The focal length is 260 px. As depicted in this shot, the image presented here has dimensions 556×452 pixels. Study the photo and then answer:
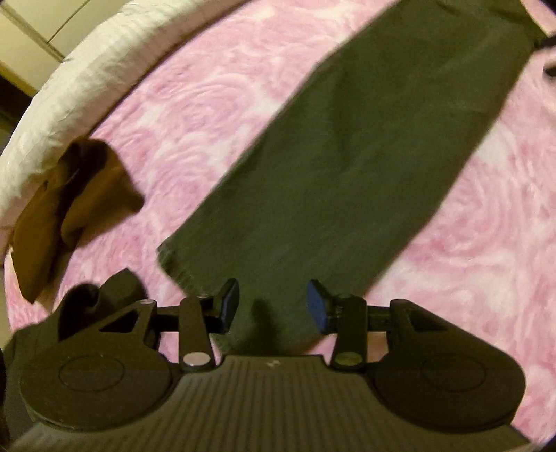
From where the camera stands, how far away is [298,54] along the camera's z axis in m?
0.278

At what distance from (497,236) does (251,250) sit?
21.0cm

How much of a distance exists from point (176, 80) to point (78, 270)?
1.048 feet

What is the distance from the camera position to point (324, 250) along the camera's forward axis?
19.9 centimetres

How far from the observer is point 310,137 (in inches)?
8.92

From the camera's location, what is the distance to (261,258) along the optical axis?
21.0 cm

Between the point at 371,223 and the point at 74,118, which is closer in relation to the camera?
the point at 371,223

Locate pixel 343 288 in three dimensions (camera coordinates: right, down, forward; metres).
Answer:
(0.052, 0.043, 0.187)

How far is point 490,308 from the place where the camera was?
0.143 m

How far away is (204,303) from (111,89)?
458 millimetres

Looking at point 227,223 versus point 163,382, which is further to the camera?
point 227,223

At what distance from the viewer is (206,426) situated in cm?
4.3

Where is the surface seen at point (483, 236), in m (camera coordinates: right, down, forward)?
(0.169, 0.005, 0.161)

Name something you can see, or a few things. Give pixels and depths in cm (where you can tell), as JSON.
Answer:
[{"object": "white duvet", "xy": [70, 69]}, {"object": "pink rose bed cover", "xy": [208, 104], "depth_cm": 29.7}, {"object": "crumpled brown garment", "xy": [70, 209], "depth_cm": 28.9}, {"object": "dark cloth", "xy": [114, 289]}]

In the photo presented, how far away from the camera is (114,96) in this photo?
0.368 meters

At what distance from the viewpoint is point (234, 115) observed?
27.7 centimetres

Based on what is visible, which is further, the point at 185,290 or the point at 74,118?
the point at 74,118

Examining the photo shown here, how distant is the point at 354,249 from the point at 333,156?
8.2 centimetres
